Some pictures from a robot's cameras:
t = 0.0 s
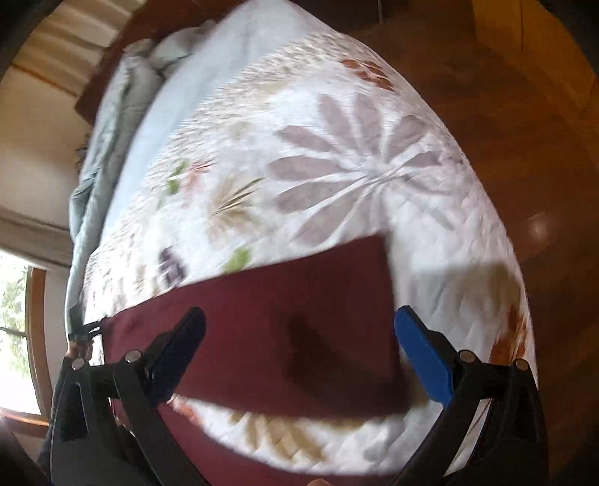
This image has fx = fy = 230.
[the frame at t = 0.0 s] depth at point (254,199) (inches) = 9
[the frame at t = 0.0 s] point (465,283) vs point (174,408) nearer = point (465,283)
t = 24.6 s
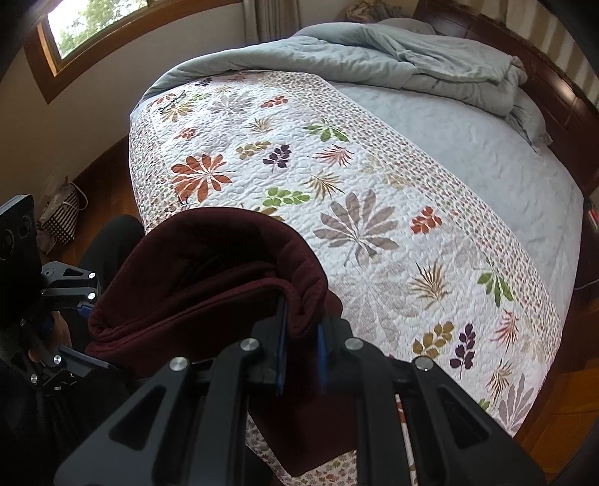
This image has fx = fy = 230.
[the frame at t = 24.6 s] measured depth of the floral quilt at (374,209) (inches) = 19
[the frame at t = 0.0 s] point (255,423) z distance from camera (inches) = 6
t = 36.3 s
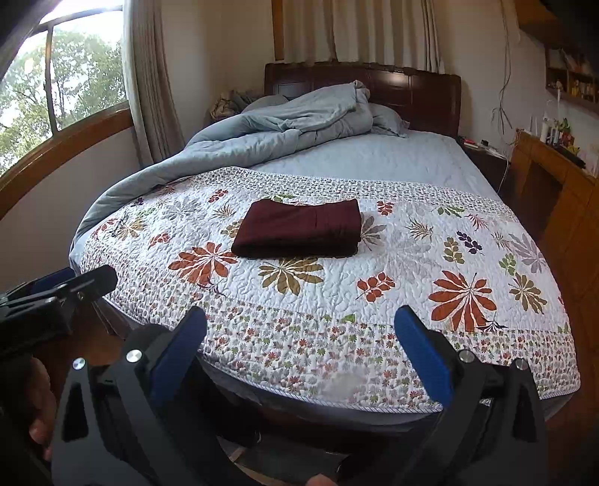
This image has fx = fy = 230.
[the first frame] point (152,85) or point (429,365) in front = point (429,365)
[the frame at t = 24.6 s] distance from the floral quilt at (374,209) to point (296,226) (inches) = 7
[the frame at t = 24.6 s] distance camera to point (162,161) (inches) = 21
